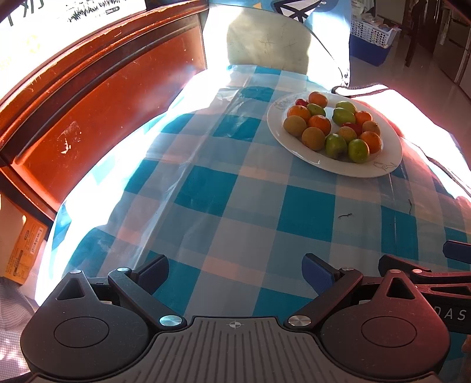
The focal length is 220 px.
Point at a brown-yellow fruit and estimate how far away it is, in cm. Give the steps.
Pixel: (313, 137)
Opposite edges: (303, 131), (324, 145)
Size in the image = √((324 − 303)² + (145 − 131)²) = 25 px
Actual size ≈ 3.0 cm
Distance from the camera = focal length × actual size / size in the image = 220 × 3.0 / 25 = 26.4 cm
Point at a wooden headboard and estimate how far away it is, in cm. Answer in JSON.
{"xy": [94, 93], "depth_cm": 20.6}
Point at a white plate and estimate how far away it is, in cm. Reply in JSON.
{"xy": [388, 160], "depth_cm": 23.2}
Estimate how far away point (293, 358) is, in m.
0.045
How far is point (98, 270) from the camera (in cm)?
19.6
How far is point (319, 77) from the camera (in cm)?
38.9
